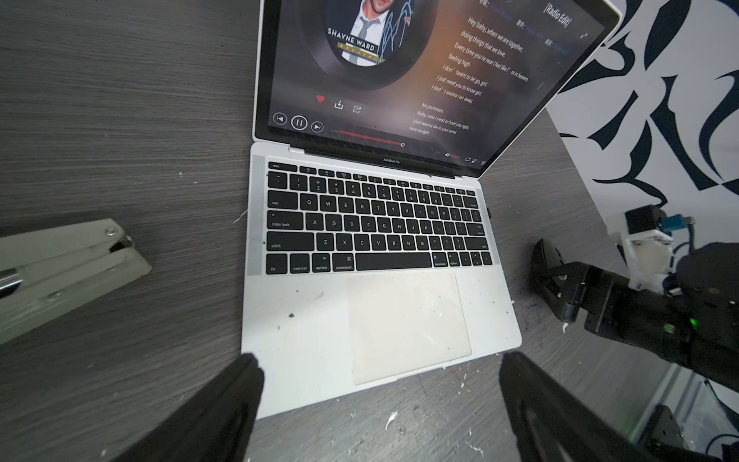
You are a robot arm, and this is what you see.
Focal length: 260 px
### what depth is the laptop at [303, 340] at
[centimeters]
21.2 centimeters

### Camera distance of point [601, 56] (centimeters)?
58.8 centimeters

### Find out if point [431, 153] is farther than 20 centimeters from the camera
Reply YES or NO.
YES

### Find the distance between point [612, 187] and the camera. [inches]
23.6 inches

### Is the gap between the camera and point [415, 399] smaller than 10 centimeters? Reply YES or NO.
NO

